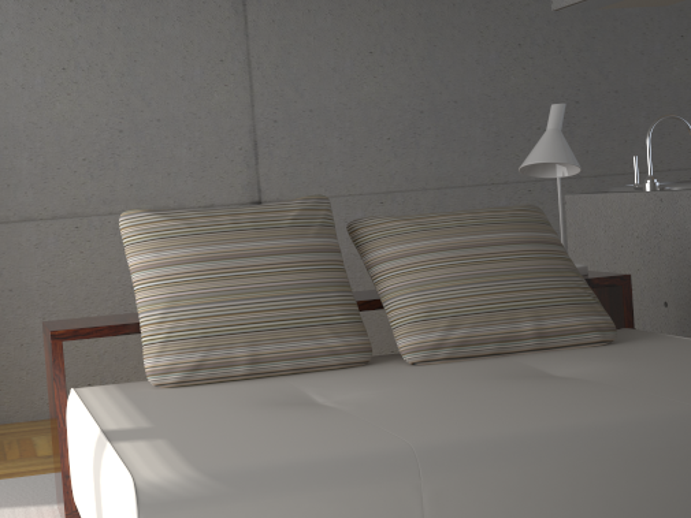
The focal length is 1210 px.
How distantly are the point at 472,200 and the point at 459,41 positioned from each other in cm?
93

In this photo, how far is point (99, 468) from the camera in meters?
3.17

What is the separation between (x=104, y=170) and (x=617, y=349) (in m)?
3.32

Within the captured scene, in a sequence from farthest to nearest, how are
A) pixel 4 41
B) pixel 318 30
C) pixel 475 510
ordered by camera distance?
pixel 318 30, pixel 4 41, pixel 475 510

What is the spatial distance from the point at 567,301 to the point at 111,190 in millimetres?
3089

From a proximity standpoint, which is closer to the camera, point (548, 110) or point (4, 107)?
point (4, 107)

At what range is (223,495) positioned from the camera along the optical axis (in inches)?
107

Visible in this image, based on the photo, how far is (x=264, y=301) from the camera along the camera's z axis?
4.09 m

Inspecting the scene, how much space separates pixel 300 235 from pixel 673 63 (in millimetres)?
4109

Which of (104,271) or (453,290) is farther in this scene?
(104,271)

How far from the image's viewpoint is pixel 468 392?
355 cm

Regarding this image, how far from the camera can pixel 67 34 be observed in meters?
6.46

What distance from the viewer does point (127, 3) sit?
21.5 ft

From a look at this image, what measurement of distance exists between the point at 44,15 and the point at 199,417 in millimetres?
3694

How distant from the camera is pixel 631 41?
296 inches

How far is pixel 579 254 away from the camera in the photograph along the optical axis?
632 cm

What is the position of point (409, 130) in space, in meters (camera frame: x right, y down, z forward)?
(0.37, -0.75, 7.09)

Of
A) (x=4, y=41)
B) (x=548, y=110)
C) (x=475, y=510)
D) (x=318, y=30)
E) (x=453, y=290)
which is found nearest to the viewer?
(x=475, y=510)

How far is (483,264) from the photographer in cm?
433

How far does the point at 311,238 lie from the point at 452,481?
1580mm

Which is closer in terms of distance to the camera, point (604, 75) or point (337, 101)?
point (337, 101)

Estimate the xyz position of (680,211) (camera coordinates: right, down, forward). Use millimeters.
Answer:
(1453, -211, 5447)

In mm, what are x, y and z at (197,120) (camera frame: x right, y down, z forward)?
(-824, -772, 6698)
